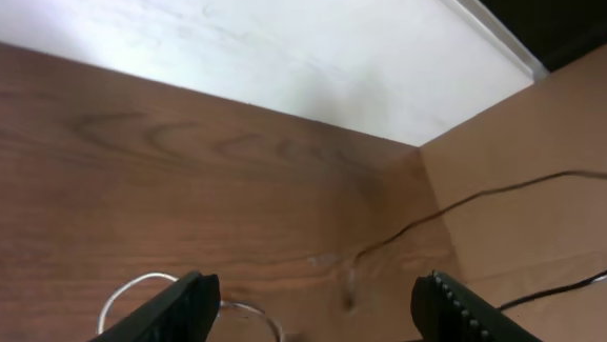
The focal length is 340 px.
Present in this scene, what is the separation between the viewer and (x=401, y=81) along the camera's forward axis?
27.77 inches

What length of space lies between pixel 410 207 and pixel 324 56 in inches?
19.06

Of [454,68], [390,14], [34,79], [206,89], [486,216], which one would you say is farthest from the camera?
[486,216]

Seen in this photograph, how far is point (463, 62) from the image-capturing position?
0.687m

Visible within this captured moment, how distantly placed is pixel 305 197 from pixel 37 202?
1.324 feet

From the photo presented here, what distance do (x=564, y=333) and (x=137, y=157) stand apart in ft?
3.076

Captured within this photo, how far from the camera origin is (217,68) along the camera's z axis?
22.13 inches

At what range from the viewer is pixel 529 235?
31.64 inches

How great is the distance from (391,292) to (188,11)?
622 mm

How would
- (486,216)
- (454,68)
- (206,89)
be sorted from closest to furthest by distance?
(206,89)
(454,68)
(486,216)

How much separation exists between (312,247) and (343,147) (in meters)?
0.279

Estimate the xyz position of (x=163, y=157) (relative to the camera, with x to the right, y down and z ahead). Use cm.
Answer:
(-20.4, -2.0, 50.9)

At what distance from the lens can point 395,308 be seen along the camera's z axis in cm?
68.8

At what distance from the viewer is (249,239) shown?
54.5 centimetres

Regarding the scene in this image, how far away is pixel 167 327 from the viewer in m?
0.074

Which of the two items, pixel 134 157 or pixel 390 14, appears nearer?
pixel 134 157

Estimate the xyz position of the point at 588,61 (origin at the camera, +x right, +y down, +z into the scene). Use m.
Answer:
(0.648, -0.249, 0.739)

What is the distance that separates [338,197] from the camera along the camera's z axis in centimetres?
72.0

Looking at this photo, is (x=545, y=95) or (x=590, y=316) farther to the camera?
(x=545, y=95)

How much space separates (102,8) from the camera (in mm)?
423

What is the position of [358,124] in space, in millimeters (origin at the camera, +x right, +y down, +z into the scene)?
(136, -115, 843)

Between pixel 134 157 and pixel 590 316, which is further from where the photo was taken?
pixel 590 316

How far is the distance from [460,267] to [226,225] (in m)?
0.697
